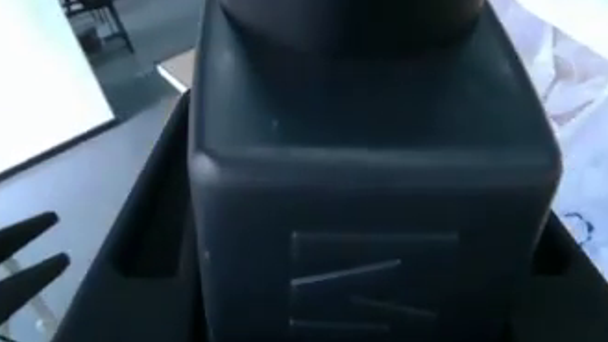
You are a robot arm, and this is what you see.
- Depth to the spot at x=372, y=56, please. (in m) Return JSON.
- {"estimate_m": 0.066}
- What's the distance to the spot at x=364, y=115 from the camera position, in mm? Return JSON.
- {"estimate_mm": 61}
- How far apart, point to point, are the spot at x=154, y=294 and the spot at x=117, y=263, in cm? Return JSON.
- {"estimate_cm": 0.7}
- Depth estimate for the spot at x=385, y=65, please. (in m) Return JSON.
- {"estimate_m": 0.066}
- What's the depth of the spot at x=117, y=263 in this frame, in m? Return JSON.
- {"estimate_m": 0.078}
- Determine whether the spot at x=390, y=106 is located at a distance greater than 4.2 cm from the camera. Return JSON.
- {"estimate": true}
